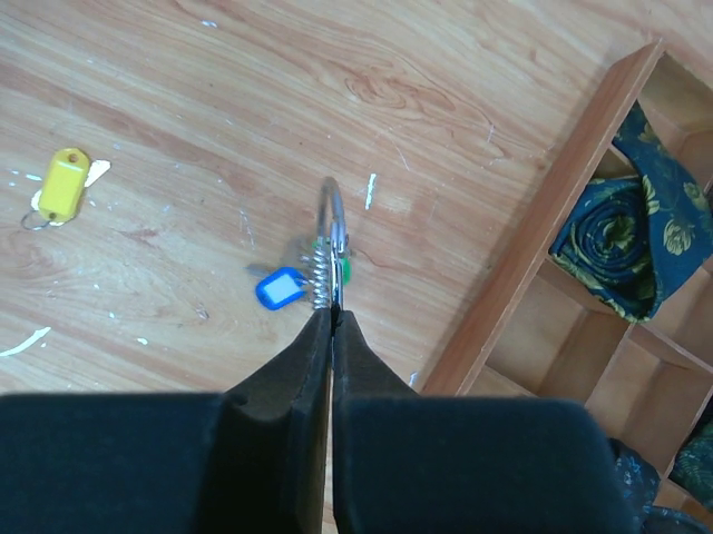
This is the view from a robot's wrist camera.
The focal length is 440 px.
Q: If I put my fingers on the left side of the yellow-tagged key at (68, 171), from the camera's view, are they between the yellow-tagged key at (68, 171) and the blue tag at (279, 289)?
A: no
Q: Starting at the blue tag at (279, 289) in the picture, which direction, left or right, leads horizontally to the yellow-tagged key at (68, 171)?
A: left
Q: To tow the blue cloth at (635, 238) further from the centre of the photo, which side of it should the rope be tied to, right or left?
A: right
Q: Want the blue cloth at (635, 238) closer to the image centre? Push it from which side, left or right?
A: right
